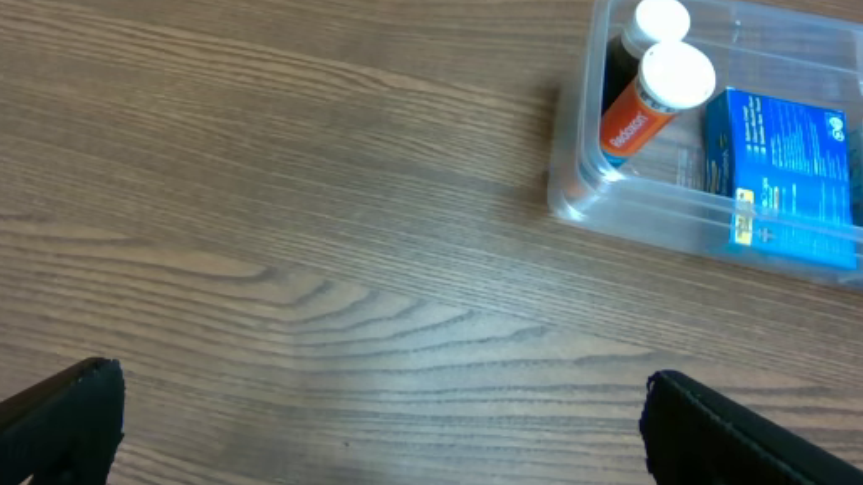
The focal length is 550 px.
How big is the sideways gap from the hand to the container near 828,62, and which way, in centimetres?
Right 27.8cm.
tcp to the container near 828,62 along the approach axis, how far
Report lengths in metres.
0.269m.
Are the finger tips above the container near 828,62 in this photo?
No.
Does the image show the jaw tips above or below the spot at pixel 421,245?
Below.
